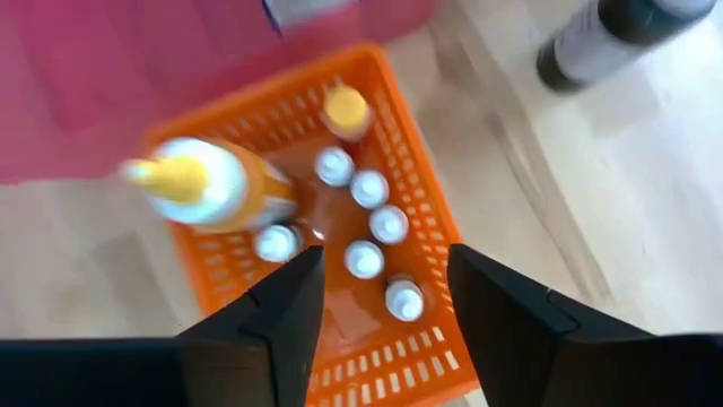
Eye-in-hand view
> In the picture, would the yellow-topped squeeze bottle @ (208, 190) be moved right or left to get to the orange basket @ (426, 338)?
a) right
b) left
a)
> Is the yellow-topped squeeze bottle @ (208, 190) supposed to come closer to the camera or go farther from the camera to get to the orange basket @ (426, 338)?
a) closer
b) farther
b)
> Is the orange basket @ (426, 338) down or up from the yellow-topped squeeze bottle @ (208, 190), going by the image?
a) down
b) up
a)
